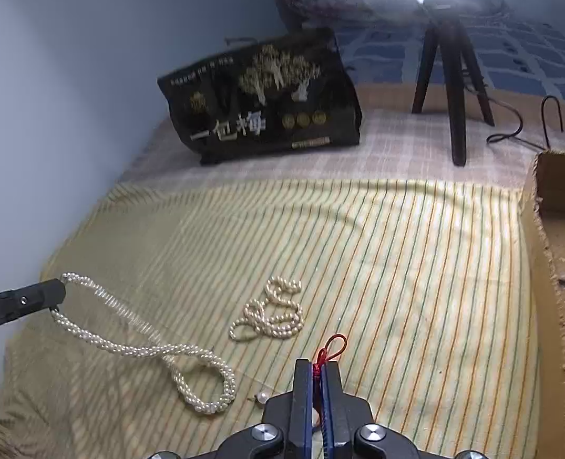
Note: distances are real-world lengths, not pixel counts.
distance the spot at pixel (152, 270) to the spot at pixel (543, 457): 381 millimeters.
distance the spot at pixel (444, 207) to the spot at pixel (412, 99): 247 millimeters.
distance the spot at pixel (556, 373) to the spot at pixel (227, 345): 232 millimeters.
the spot at pixel (237, 369) distance from lens: 227 millimeters.
distance camera to the spot at pixel (412, 99): 431 millimeters.
the spot at pixel (227, 345) compared to the spot at pixel (152, 270), nearer: The spot at pixel (227, 345).
camera-to-spot at pixel (444, 207) distance: 266 millimeters.
